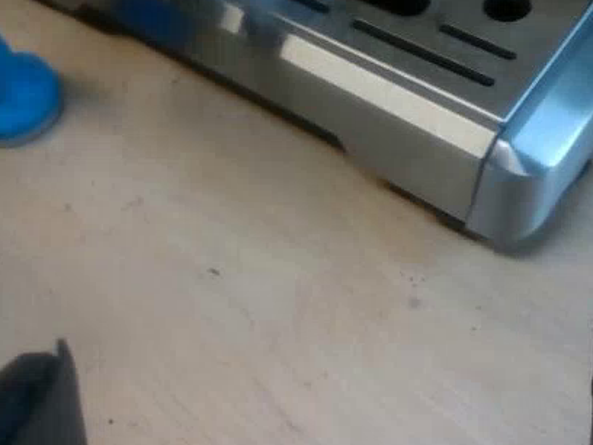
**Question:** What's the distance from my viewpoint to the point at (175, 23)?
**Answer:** Approximately 403 millimetres.

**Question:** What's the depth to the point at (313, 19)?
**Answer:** Approximately 369 millimetres.

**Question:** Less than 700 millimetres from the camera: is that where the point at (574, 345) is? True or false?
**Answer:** True.

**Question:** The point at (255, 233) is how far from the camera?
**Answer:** Approximately 387 millimetres.

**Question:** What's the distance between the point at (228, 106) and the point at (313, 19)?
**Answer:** Approximately 76 millimetres.

